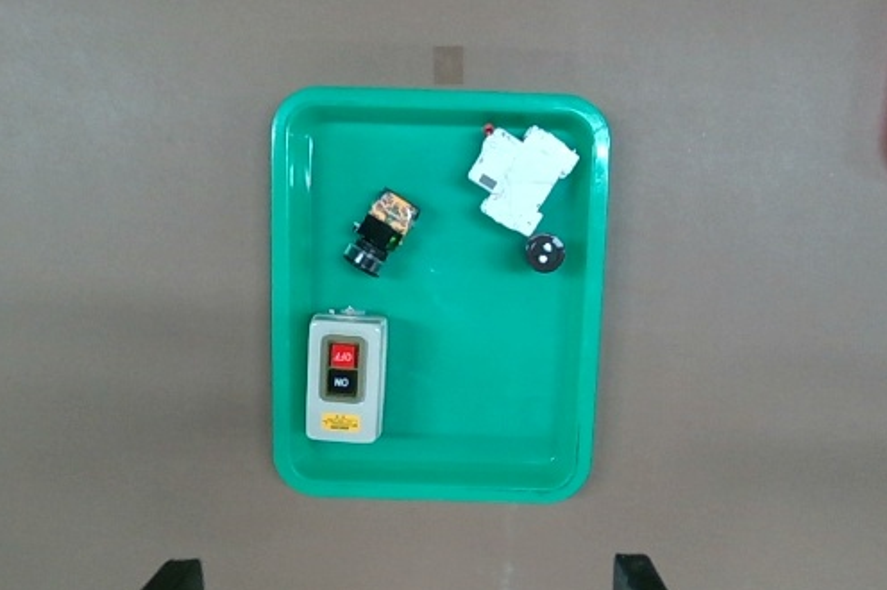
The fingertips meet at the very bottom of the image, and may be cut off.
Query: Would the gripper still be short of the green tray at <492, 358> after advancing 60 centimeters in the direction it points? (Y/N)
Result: N.
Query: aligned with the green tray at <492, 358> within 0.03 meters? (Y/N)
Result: N.
